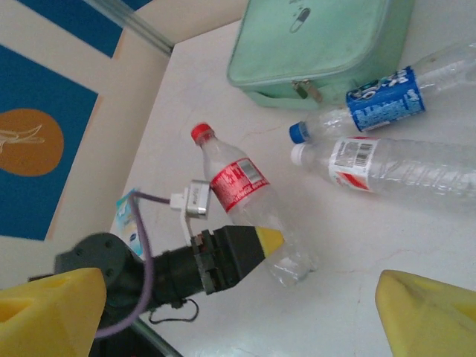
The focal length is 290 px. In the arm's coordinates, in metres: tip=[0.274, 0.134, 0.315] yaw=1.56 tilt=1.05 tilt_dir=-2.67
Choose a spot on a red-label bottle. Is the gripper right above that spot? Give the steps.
Red-label bottle: at (238, 186)
Going straight down, the gripper lands at: (417, 299)
Offset right in the picture ≈ -0.137 m
Offset up in the picture ≈ 0.121 m
Picture right, in the arm's axes = (cos(yaw), sin(yaw)) = (cos(1.56), sin(1.56)) = (0.011, 1.000)
Picture up, in the arm's axes = (-sin(yaw), cos(yaw)) = (-1.000, 0.011)
Move = offset right × picture right + offset up × picture up = -0.137 × (0.011, 1.000) + 0.121 × (-1.000, 0.011) = (-0.123, -0.136) m
New position = tip + move = (0.274, 0.134) + (-0.123, -0.136) = (0.151, -0.002) m
Length of the move = √((-0.123)² + (-0.136)²) = 0.183 m
Lined up (within 0.02 m)? 0.183 ≥ 0.02, so no
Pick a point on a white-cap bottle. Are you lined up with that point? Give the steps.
White-cap bottle: at (387, 167)
Going straight down, the gripper lands at: (417, 299)
Offset right in the picture ≈ 0.007 m (as if seen from straight overhead; perspective puts the point's pixel left of the landing spot)
Offset up in the picture ≈ 0.131 m
Picture right, in the arm's axes = (cos(yaw), sin(yaw)) = (cos(1.56), sin(1.56)) = (0.011, 1.000)
Picture up, in the arm's axes = (-sin(yaw), cos(yaw)) = (-1.000, 0.011)
Move = offset right × picture right + offset up × picture up = 0.007 × (0.011, 1.000) + 0.131 × (-1.000, 0.011) = (-0.131, 0.008) m
New position = tip + move = (0.274, 0.134) + (-0.131, 0.008) = (0.143, 0.142) m
Length of the move = √((-0.131)² + 0.008²) = 0.131 m
Lined up (within 0.02 m)? 0.131 ≥ 0.02, so no
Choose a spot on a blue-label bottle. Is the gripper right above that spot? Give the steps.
Blue-label bottle: at (387, 100)
Going straight down, the gripper lands at: (417, 299)
Offset right in the picture ≈ 0.022 m (as if seen from straight overhead; perspective puts the point's pixel left of the landing spot)
Offset up in the picture ≈ 0.215 m
Picture right, in the arm's axes = (cos(yaw), sin(yaw)) = (cos(1.56), sin(1.56)) = (0.011, 1.000)
Picture up, in the arm's axes = (-sin(yaw), cos(yaw)) = (-1.000, 0.011)
Move = offset right × picture right + offset up × picture up = 0.022 × (0.011, 1.000) + 0.215 × (-1.000, 0.011) = (-0.215, 0.024) m
New position = tip + move = (0.274, 0.134) + (-0.215, 0.024) = (0.059, 0.158) m
Length of the move = √((-0.215)² + 0.024²) = 0.216 m
Lined up (within 0.02 m)? 0.216 ≥ 0.02, so no
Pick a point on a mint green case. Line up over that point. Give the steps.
Mint green case: at (312, 44)
Going straight down, the gripper lands at: (417, 299)
Offset right in the picture ≈ -0.045 m
Offset up in the picture ≈ 0.322 m
Picture right, in the arm's axes = (cos(yaw), sin(yaw)) = (cos(1.56), sin(1.56)) = (0.011, 1.000)
Picture up, in the arm's axes = (-sin(yaw), cos(yaw)) = (-1.000, 0.011)
Move = offset right × picture right + offset up × picture up = -0.045 × (0.011, 1.000) + 0.322 × (-1.000, 0.011) = (-0.322, -0.041) m
New position = tip + move = (0.274, 0.134) + (-0.322, -0.041) = (-0.048, 0.093) m
Length of the move = √((-0.322)² + (-0.041)²) = 0.325 m
Lined up already (within 0.02 m)? 0.325 ≥ 0.02, so no
